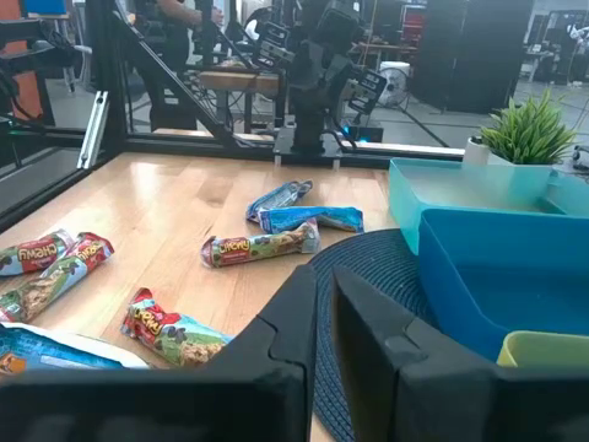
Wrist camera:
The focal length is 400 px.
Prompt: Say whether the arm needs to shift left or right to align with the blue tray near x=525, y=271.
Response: For the blue tray near x=525, y=271, it's right.

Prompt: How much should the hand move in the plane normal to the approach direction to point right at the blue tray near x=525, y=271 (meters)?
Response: You'd move 0.251 meters to the right and 0.154 meters down.

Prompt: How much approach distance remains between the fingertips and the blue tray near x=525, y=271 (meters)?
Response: Roughly 0.294 meters ahead of the tips.

